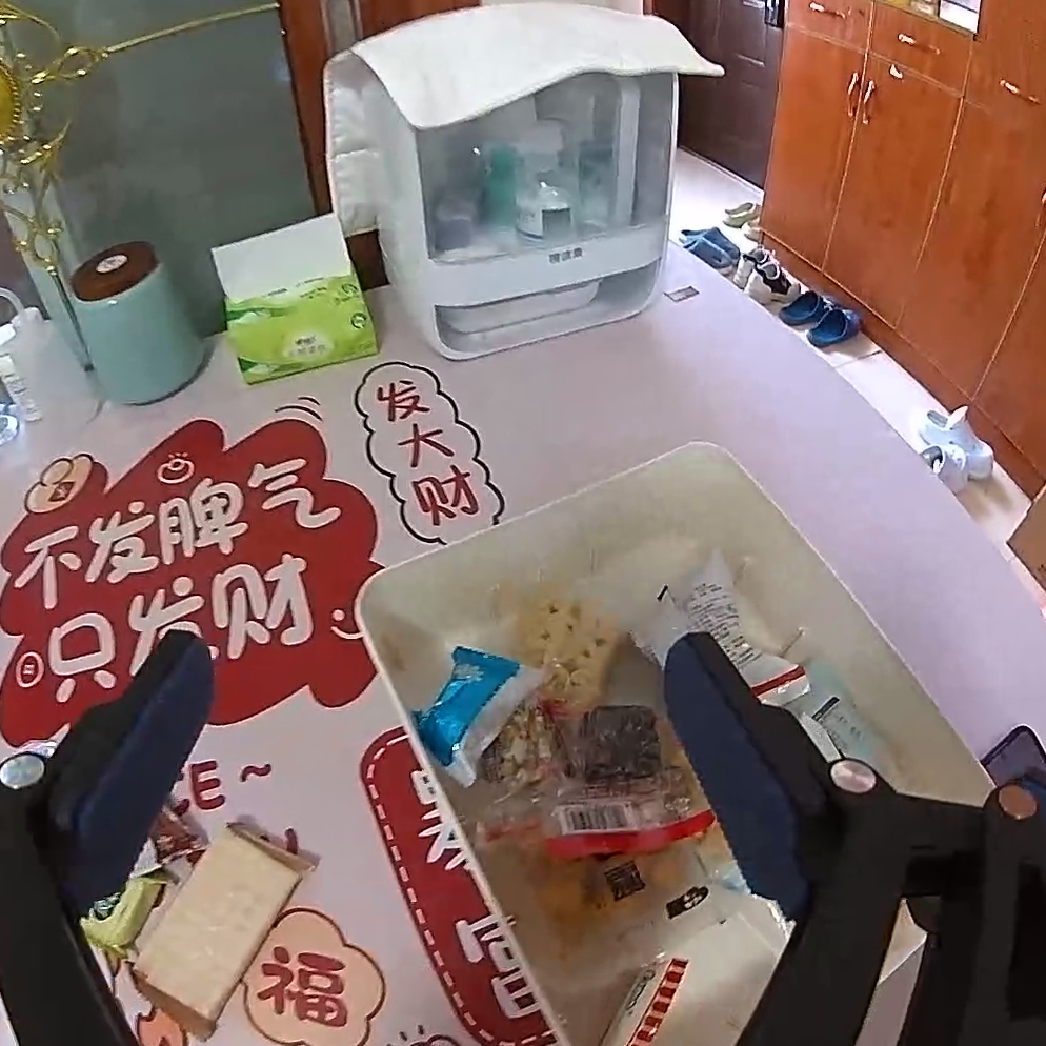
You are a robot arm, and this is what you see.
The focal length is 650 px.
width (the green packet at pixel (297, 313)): 125 mm.
